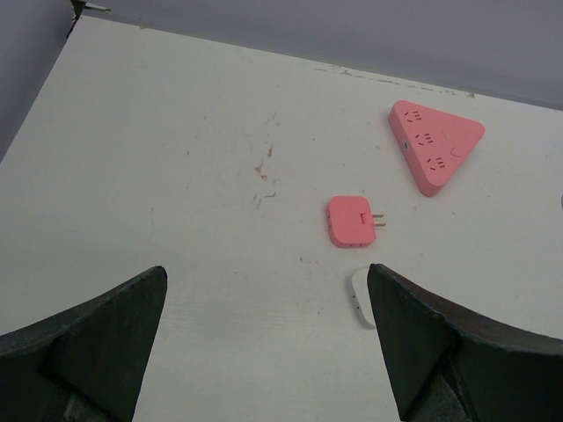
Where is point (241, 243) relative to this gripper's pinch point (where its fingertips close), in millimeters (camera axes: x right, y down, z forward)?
(-45, 9, 251)

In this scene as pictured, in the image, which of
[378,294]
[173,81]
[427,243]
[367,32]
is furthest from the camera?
[367,32]

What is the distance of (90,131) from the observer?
1.410ft

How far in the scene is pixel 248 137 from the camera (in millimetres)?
469

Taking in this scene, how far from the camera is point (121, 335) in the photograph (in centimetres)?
10.6

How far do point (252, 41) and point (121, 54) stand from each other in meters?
0.204

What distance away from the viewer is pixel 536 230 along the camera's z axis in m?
0.487

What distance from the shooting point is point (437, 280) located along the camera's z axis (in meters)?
0.423

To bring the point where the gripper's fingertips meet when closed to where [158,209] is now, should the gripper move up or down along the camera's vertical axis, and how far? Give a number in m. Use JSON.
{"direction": "up", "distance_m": 0.029}

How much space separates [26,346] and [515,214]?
1.881 feet

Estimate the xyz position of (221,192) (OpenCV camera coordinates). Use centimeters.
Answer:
(-8.1, -2.7, 42.5)

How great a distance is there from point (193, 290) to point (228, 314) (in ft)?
0.147

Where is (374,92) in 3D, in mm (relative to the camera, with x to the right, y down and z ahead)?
(141, -197, 554)

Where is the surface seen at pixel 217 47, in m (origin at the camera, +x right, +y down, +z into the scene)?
(-0.109, -0.261, 0.536)

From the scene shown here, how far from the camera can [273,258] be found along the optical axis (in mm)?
398

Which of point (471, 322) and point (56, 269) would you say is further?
point (56, 269)

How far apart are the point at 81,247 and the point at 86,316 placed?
321 millimetres

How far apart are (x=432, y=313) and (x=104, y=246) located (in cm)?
36.7

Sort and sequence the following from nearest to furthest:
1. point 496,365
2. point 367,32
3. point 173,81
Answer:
point 496,365 → point 173,81 → point 367,32

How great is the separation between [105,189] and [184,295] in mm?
160

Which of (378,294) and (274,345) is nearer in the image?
(378,294)

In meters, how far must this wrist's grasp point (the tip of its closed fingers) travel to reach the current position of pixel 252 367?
0.235

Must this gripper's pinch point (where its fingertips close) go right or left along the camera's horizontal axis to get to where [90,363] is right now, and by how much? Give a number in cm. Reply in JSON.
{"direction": "left", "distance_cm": 4.3}

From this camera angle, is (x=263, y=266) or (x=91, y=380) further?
(x=263, y=266)

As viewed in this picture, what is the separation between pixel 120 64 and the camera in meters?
0.487

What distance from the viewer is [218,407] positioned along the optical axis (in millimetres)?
322

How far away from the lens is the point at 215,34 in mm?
562
